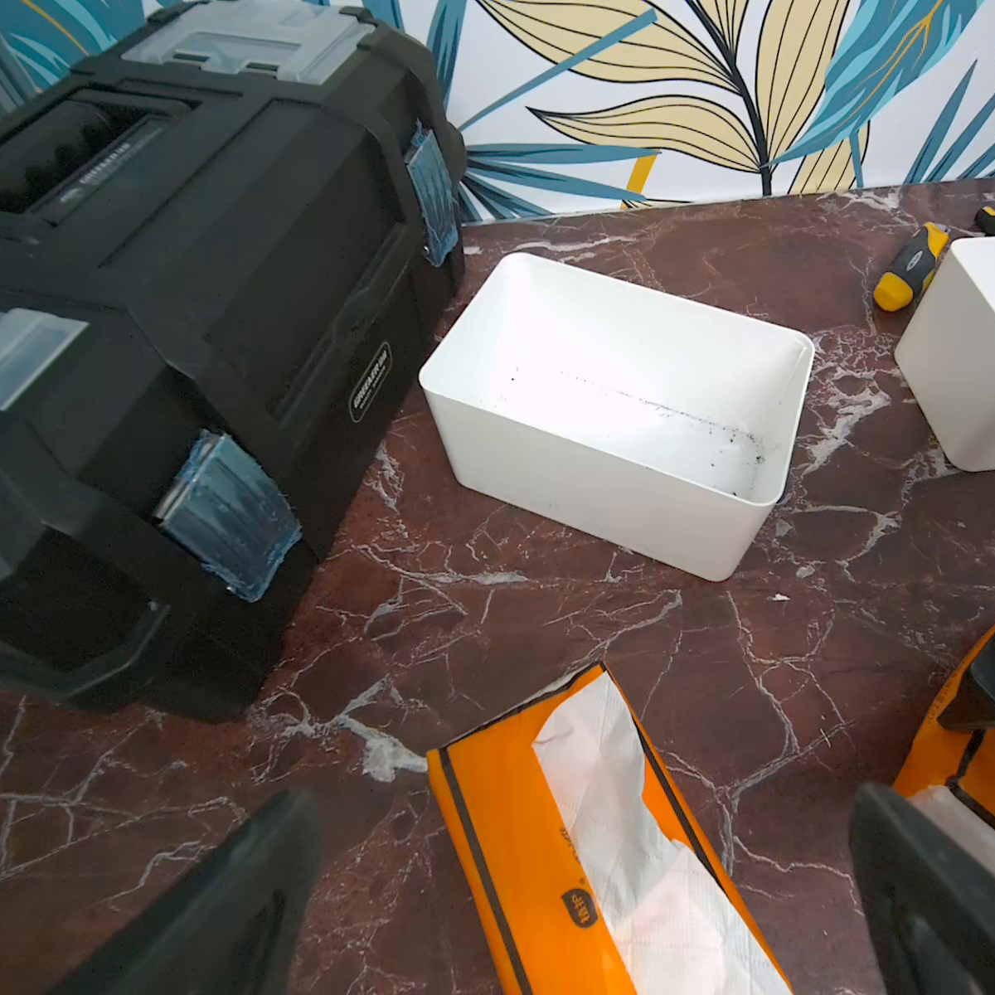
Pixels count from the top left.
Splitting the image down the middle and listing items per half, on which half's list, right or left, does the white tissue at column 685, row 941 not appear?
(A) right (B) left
(B)
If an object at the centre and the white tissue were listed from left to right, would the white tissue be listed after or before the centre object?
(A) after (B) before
(A)
